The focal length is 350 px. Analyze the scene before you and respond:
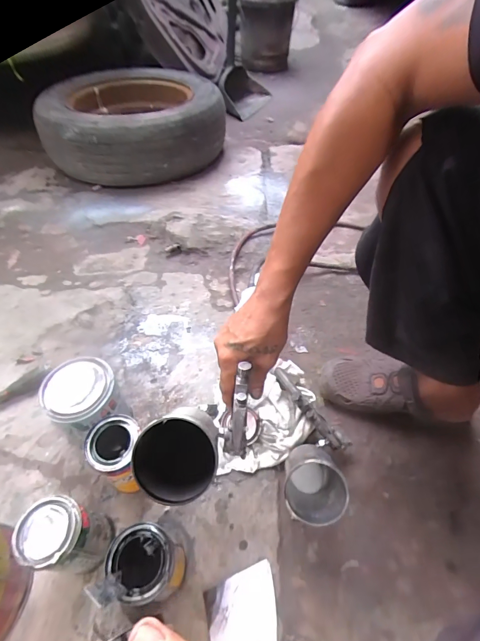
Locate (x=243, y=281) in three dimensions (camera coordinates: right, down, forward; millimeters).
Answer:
(8, -91, 804)

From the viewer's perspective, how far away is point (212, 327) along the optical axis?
0.729 metres

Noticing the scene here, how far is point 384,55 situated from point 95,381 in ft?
1.668

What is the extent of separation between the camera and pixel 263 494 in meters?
0.541

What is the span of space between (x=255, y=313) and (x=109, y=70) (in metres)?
1.395

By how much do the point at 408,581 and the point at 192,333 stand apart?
0.527 m

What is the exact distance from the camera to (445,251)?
0.347 meters

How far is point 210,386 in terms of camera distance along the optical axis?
0.643 meters

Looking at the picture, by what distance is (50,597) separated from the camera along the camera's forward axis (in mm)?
472

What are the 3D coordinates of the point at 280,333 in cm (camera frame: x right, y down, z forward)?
(4.7, 1.5, 40.1)

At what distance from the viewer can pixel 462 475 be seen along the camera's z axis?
1.899ft

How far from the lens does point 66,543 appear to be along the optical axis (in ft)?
1.281

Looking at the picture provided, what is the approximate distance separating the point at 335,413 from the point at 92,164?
3.018 feet

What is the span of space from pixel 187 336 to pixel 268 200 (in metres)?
0.515

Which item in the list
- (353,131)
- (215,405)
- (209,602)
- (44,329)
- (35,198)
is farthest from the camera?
(35,198)

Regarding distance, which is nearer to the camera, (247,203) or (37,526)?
(37,526)

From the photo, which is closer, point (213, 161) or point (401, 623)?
point (401, 623)

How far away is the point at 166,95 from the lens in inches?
48.18

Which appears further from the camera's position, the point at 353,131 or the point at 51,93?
the point at 51,93

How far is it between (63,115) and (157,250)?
496 millimetres

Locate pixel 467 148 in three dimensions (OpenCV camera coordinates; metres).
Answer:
(0.201, -0.152, 0.307)

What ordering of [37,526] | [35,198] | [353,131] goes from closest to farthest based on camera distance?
[353,131] < [37,526] < [35,198]

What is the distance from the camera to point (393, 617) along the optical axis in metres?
0.454
